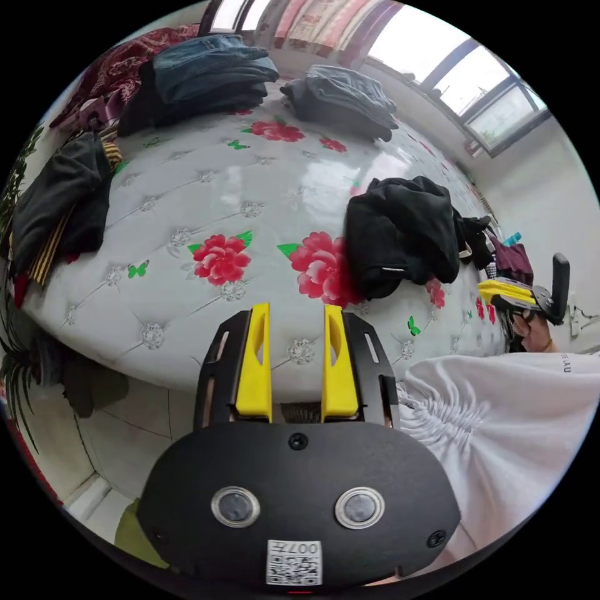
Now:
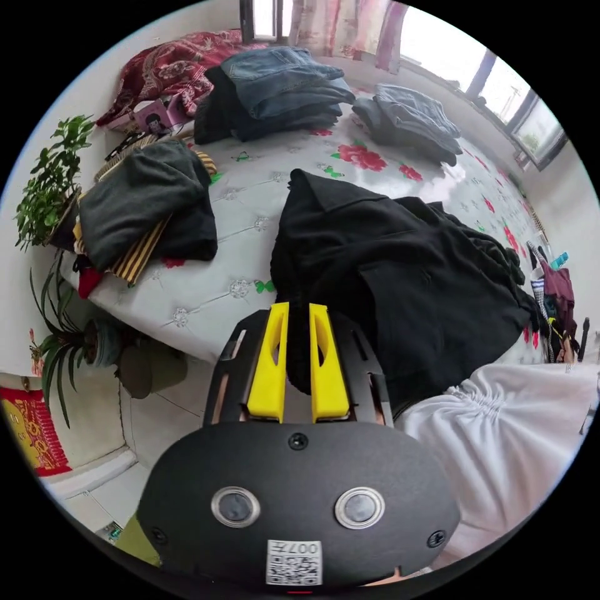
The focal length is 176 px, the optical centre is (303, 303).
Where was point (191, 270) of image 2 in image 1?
[82, 263]
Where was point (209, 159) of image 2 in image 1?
[114, 148]
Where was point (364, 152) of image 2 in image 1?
[281, 127]
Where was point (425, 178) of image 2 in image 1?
[350, 150]
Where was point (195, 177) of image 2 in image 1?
[95, 168]
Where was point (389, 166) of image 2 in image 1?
[307, 138]
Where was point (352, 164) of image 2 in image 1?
[262, 137]
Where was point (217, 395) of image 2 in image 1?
on the gripper
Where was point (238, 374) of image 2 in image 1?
on the gripper
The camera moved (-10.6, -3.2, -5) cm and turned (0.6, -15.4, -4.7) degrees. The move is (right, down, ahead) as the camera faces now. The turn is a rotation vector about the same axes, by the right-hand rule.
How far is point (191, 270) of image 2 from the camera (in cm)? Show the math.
In image 1: (82, 263)
Lens distortion: too large to triangulate
Depth: about 27.1 cm
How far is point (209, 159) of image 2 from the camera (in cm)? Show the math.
In image 1: (114, 148)
Lens distortion: too large to triangulate
Depth: about 26.7 cm
